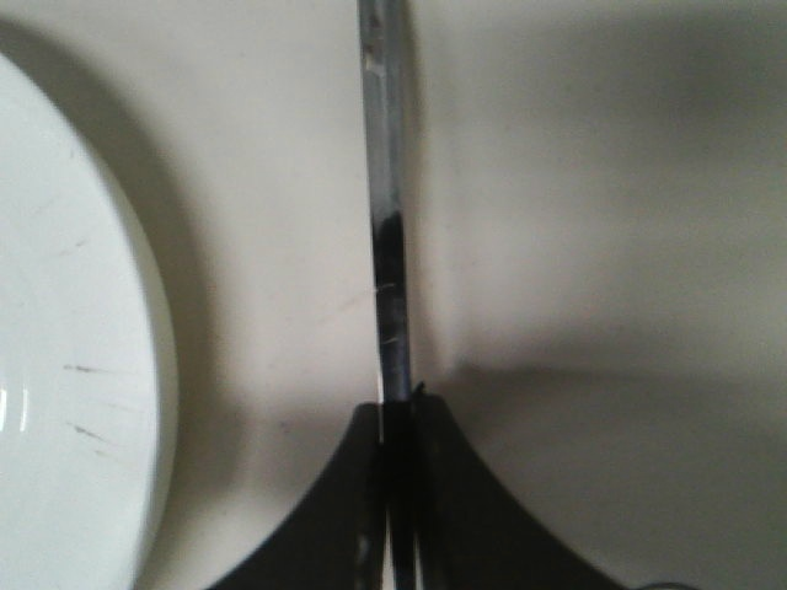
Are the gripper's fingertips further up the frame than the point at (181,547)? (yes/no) Yes.
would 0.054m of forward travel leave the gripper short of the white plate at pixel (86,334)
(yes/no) no
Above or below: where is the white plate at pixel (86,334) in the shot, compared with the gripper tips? In the shot, the white plate at pixel (86,334) is above the gripper tips.
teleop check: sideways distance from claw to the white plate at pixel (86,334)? My estimate is 73mm left.
